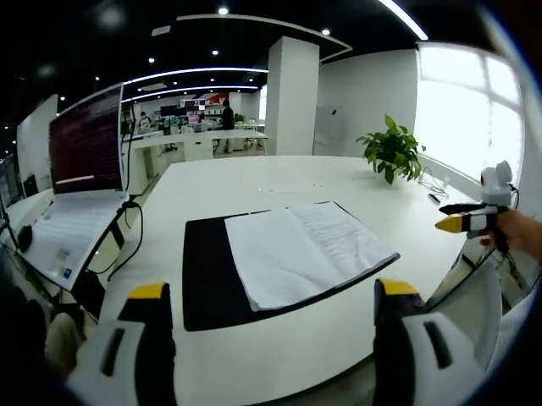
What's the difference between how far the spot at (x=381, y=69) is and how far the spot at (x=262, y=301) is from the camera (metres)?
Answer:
1.67 m
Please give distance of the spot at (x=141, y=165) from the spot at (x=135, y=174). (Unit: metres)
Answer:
0.28 m
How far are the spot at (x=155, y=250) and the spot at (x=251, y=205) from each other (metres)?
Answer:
0.32 m
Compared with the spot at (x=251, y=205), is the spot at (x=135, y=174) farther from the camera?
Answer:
yes
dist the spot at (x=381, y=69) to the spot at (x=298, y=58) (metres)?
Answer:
1.44 m
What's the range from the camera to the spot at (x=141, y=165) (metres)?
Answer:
2.13 m
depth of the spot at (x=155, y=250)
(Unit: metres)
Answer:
0.34 m
